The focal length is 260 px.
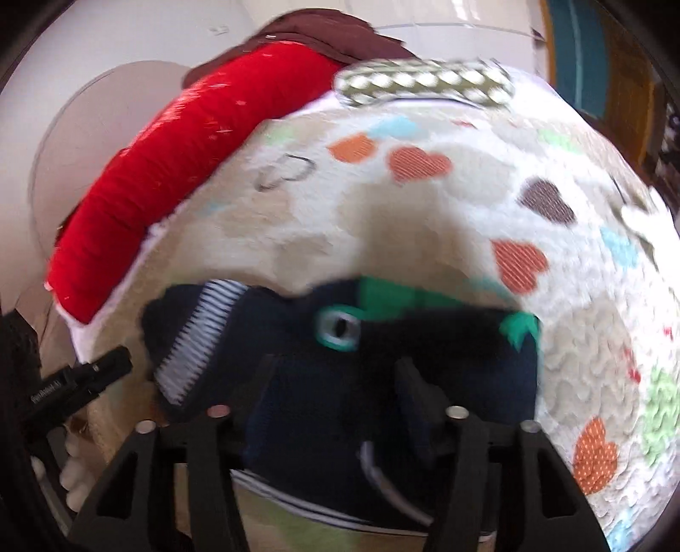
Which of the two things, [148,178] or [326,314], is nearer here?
[326,314]

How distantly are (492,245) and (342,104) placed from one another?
1.876 feet

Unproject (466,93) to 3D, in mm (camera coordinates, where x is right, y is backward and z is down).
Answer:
(263, -360, -401)

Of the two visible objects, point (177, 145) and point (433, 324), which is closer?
point (433, 324)

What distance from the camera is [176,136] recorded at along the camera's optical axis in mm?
384

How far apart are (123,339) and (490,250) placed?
44.4 cm

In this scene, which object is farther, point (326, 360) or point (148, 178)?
point (148, 178)

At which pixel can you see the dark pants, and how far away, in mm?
(383,373), 150 mm

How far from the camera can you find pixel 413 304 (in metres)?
0.170

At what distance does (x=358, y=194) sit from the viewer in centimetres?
28.9

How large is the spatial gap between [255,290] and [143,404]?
189 mm

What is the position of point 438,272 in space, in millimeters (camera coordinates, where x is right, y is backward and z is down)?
(85, -203, -17)

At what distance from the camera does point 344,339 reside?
0.550 ft

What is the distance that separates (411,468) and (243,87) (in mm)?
701

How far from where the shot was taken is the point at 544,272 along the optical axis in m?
0.170

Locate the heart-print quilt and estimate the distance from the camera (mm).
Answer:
(489,212), 223 mm

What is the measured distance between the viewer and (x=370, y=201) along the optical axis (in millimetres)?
276

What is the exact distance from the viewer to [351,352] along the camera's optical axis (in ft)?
0.537

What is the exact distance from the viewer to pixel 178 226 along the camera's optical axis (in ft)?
1.276
